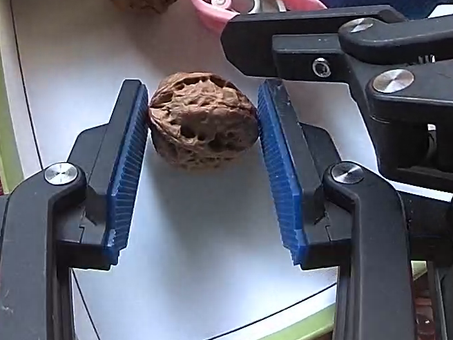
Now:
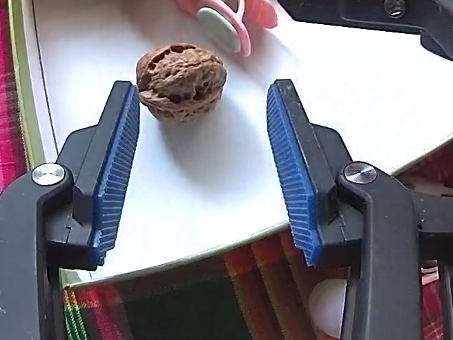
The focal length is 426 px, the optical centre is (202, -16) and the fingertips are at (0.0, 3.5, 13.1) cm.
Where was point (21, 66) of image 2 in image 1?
out of view
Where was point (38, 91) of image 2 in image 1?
[24, 138]
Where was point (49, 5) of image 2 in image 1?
[34, 30]
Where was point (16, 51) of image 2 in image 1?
out of view
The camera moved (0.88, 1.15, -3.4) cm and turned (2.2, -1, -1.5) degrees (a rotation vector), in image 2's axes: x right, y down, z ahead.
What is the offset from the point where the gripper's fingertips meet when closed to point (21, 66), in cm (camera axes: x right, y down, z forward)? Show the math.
Same point in image 1: out of view, so can't triangulate
Depth ≈ 12.6 cm
Right of the camera ≈ -5.8 cm
Down from the camera ≈ 2.6 cm
Offset = (right, down, depth) - fingertips = (-5.8, 2.6, 12.6) - (0.0, 3.5, 13.1) = (-5.8, -0.9, -0.5) cm
Would the fingertips close on that exact spot? no
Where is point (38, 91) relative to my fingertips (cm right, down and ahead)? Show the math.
Same point in image 1: (24, 138)
Lens distortion: too large to triangulate
Depth ≈ 14.1 cm
Right of the camera ≈ -5.8 cm
Down from the camera ≈ 3.8 cm
Offset = (right, down, depth) - fingertips = (-5.8, 3.8, 14.1) - (0.0, 3.5, 13.1) = (-5.8, 0.3, 1.0) cm
Would the fingertips close on that exact spot? no
